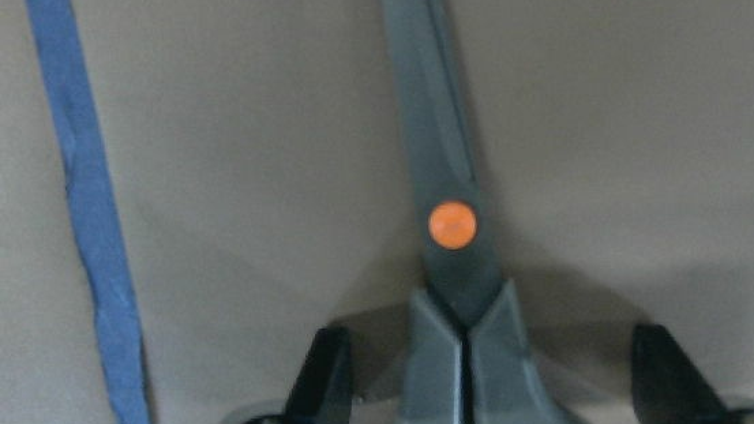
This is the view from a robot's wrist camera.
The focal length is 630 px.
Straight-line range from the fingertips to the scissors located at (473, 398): 2 centimeters.
